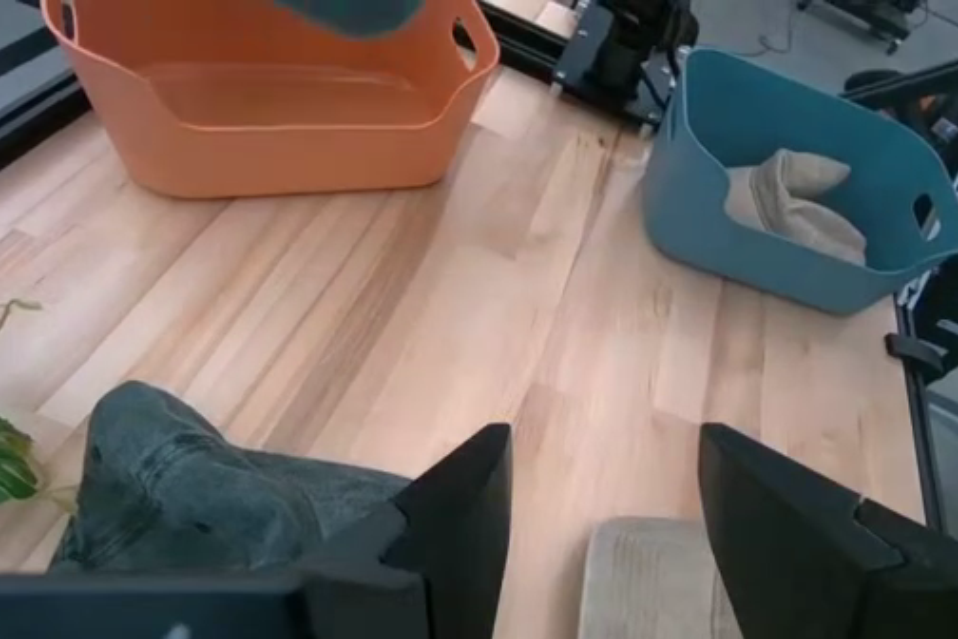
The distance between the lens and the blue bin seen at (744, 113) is 60.3 centimeters.
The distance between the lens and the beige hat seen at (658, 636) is 32.9 centimeters.
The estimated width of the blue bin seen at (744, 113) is 28.0 centimeters.
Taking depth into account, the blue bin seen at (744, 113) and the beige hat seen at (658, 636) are 49.1 centimeters apart.
